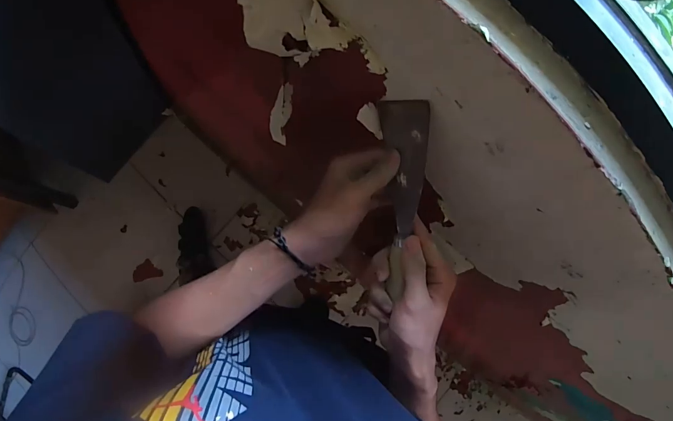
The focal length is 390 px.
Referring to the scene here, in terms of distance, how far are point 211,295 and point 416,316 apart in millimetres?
197

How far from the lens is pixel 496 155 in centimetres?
27.4

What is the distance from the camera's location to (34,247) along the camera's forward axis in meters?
1.279

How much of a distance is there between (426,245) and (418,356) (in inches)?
4.07

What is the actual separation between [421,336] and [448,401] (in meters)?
1.515

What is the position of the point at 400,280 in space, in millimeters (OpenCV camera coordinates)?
(57, 63, 338)

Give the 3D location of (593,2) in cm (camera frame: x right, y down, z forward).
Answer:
(15.1, -11.6, 16.1)

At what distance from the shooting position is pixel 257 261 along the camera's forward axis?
35.4 cm

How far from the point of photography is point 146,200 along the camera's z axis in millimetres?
1407

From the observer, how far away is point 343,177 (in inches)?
13.87

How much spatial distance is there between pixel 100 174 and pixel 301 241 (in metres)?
1.386

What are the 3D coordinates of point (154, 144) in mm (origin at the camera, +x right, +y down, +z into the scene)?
(-737, -256, 1418)

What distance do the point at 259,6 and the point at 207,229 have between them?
4.219ft

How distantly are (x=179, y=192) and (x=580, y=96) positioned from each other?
1.480 metres

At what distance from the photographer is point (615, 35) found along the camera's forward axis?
16.1 cm

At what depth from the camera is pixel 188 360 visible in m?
0.357

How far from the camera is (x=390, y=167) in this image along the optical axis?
12.92 inches

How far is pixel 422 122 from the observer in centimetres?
29.0
